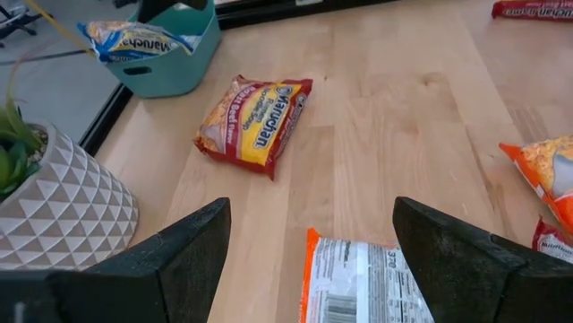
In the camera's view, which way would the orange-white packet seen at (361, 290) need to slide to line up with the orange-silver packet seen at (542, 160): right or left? right
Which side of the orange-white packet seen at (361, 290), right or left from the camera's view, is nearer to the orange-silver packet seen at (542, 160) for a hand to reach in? right
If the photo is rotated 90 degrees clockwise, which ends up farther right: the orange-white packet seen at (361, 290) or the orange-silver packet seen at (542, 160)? the orange-silver packet
